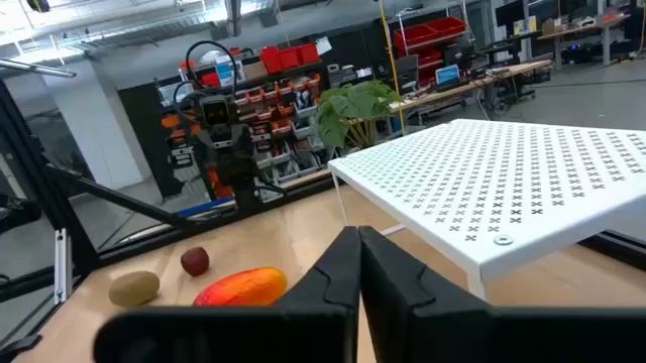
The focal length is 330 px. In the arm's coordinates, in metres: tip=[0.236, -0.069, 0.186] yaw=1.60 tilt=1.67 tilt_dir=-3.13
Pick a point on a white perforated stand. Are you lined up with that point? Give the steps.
White perforated stand: pixel (503, 190)
Going straight down, the gripper lands at: (387, 362)
Offset right in the image: about 0.111 m
Offset up in the image: about 0.128 m
Image right, in the arm's axes = (cos(yaw), sin(yaw)) = (cos(1.60), sin(1.60)) = (-0.029, 1.000)
Image up, in the arm's axes = (-sin(yaw), cos(yaw)) = (-1.000, -0.029)
Move = offset right * image right + offset up * image up = 0.111 * (-0.029, 1.000) + 0.128 * (-1.000, -0.029) = (-0.131, 0.107) m
Target = tip + move = (0.236, -0.069) + (-0.131, 0.107) = (0.105, 0.038) m
Distance to move = sqrt((-0.131)^2 + 0.107^2) = 0.169 m
Lined up (within 0.02 m)? 0.169 >= 0.02, so no
